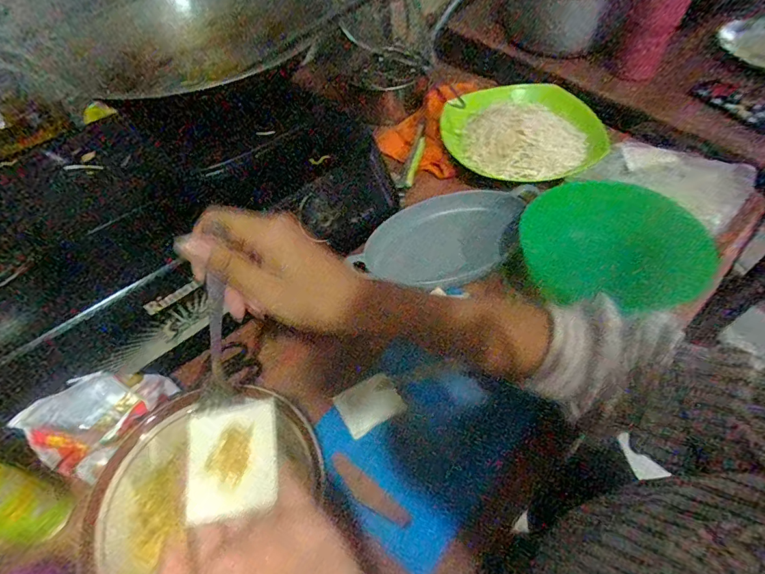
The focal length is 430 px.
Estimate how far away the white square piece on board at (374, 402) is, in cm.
39.8
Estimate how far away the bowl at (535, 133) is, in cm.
61.9
